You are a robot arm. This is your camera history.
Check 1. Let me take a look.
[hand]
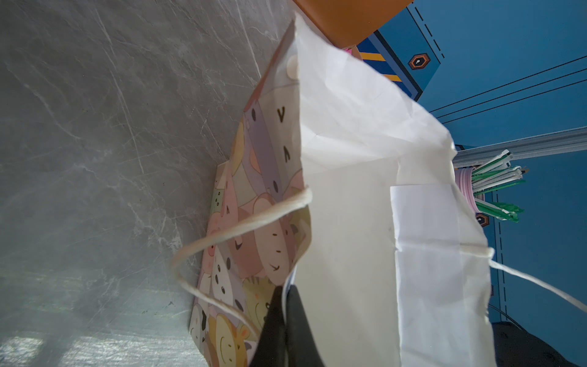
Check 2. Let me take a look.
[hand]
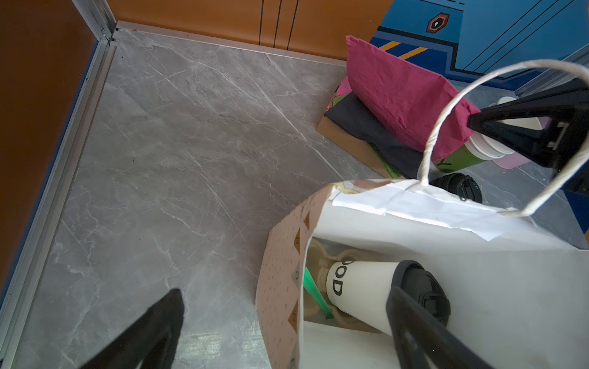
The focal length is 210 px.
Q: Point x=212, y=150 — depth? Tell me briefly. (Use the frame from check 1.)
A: 30.3 cm from the camera.
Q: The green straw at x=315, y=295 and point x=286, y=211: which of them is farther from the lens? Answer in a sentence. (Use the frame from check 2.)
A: Point x=286, y=211 is further.
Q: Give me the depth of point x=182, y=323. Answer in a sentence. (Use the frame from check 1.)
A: It's about 25.8 cm away.
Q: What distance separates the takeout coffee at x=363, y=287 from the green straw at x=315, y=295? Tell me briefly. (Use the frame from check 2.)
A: Roughly 7.3 cm.
